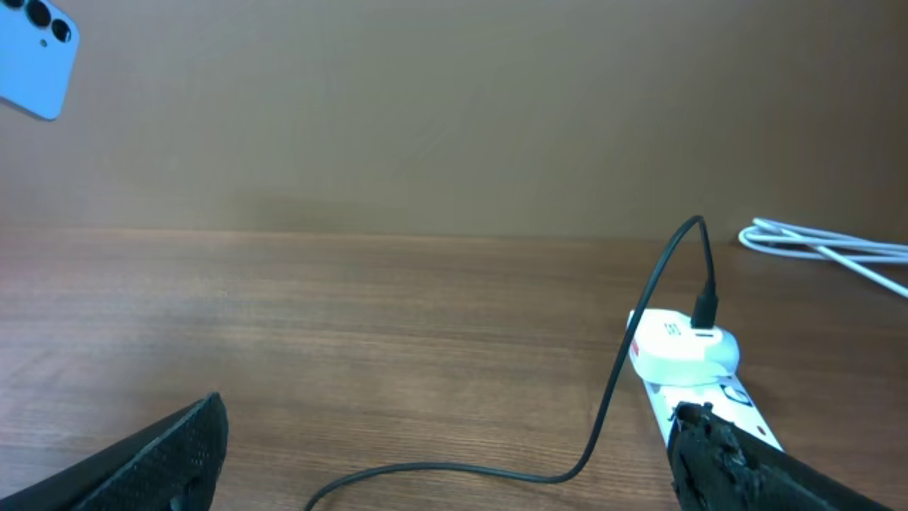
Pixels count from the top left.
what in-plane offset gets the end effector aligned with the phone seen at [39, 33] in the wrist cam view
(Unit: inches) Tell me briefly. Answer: Correction is 9.5 inches left and 3.1 inches up.
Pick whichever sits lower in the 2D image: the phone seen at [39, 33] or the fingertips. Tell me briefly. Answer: In the 2D image, the fingertips appear lower than the phone seen at [39, 33].
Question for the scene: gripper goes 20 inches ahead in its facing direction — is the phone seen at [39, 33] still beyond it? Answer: No.
